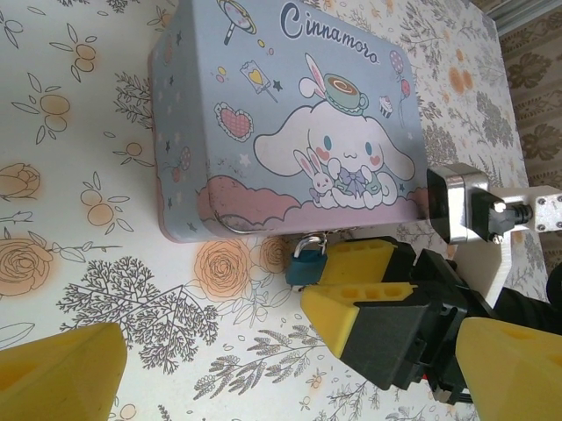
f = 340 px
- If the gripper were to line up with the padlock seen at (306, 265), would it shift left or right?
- right
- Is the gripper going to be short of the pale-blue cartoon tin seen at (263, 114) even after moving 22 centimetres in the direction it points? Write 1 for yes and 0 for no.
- 0
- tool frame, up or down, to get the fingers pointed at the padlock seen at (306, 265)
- down
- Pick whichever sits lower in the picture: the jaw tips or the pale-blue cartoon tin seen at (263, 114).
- the jaw tips
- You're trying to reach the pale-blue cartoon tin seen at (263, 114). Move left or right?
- left
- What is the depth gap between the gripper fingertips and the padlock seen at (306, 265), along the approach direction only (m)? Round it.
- 0.12 metres
